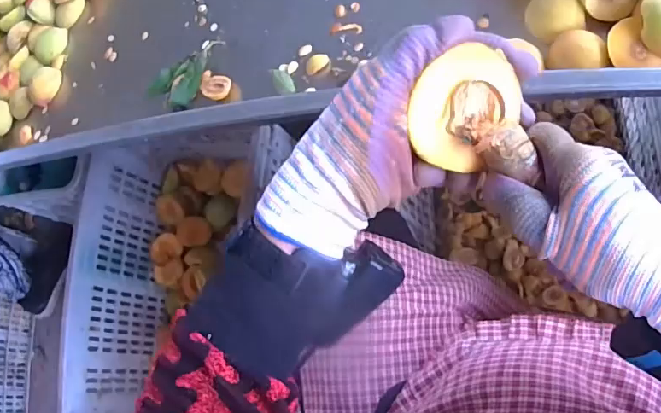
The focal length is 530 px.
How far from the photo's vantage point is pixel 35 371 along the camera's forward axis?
113.8 cm

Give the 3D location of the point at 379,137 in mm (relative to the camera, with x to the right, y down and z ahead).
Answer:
(24, -34, 256)

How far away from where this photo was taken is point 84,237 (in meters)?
0.817

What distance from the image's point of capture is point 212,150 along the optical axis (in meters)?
0.881

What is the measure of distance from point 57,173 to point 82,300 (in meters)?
0.236

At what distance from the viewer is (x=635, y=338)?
259mm

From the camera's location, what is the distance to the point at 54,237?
1172mm

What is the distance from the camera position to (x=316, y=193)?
10.52 inches

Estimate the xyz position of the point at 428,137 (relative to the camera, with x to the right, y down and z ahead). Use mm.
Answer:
(49, -35, 263)

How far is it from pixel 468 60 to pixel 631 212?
4.45 inches

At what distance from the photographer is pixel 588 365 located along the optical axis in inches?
12.80

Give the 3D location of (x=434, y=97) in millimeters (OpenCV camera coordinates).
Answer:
(51, -55, 257)

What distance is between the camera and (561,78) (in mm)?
384

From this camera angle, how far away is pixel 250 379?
0.883 feet
